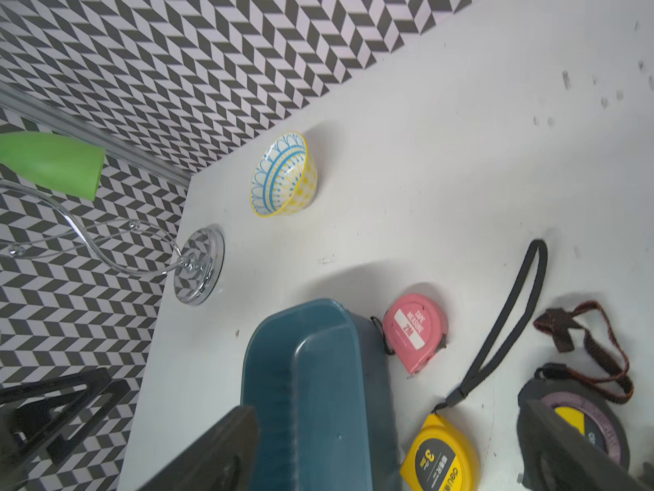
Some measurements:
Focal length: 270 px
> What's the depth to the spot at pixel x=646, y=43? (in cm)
20.0
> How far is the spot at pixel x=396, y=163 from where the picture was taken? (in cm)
33.6
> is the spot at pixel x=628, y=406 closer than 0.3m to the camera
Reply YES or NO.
YES.
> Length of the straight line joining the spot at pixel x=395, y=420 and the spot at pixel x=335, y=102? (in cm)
42.9
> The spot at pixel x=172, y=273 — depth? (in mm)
690
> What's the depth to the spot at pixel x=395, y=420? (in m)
0.247
